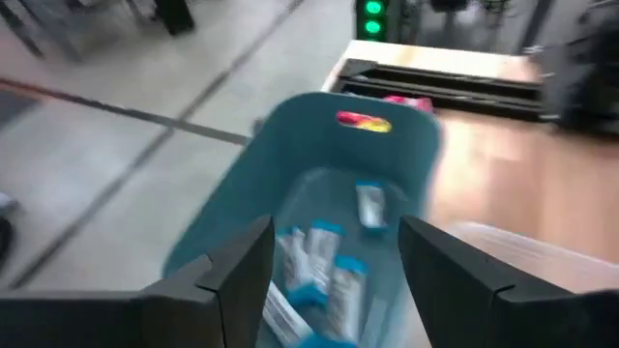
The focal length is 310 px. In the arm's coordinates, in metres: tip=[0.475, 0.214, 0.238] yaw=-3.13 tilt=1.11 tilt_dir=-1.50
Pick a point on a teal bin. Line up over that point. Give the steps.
Teal bin: at (304, 160)
Spot straight below the gripper: below the image
Error right in the image ≈ -0.044 m
Error up in the image ≈ 0.234 m
Image right, in the arm's axes = (cos(yaw), sin(yaw)) = (cos(-3.13), sin(-3.13)) = (-1.000, -0.012)
Image up, in the arm's axes = (-sin(yaw), cos(yaw)) = (0.012, -1.000)
Move = error right * image right + error up * image up = -0.044 * (-1.000, -0.012) + 0.234 * (0.012, -1.000) = (0.047, -0.233) m
Goal = tip + move = (0.475, 0.214) + (0.047, -0.233) = (0.522, -0.019) m
Length of the move = sqrt(0.047^2 + (-0.233)^2) = 0.238 m
Lined up already (within 0.02 m)? 0.238 >= 0.02, so no
